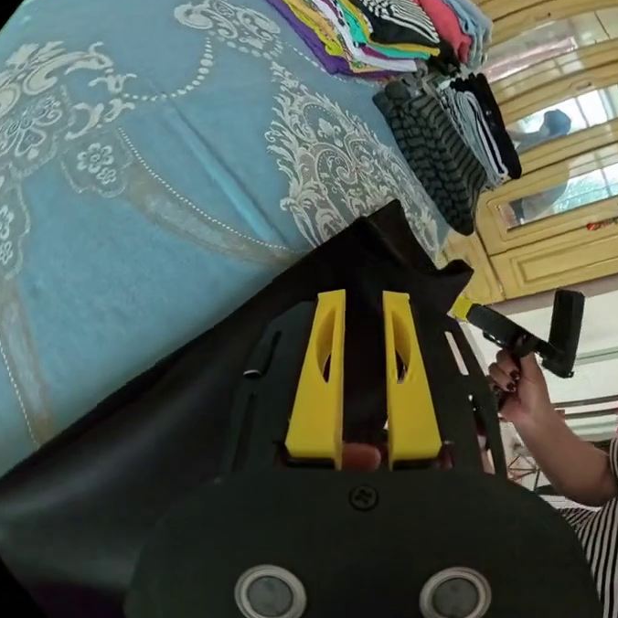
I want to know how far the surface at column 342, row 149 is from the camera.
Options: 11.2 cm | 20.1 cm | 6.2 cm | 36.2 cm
36.2 cm
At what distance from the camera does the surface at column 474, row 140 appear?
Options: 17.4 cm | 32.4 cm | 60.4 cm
60.4 cm
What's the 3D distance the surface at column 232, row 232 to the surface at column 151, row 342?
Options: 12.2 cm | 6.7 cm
12.2 cm
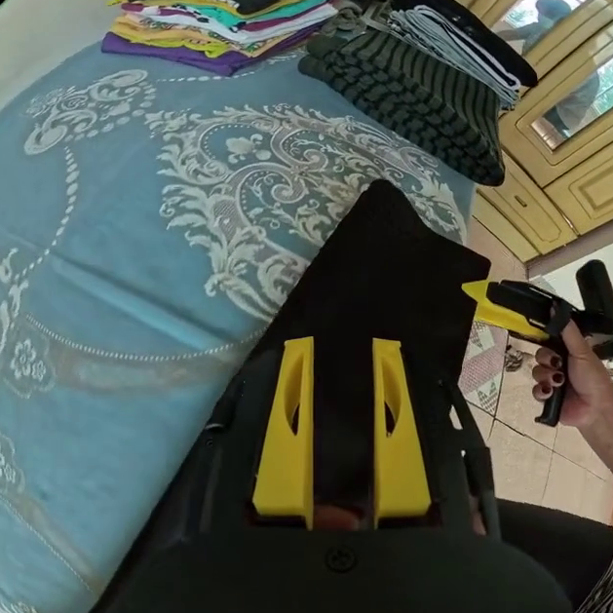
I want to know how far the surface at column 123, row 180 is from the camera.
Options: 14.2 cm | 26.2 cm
26.2 cm
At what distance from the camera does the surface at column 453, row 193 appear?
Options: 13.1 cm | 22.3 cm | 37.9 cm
37.9 cm
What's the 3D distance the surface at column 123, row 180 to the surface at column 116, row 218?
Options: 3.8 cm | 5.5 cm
5.5 cm
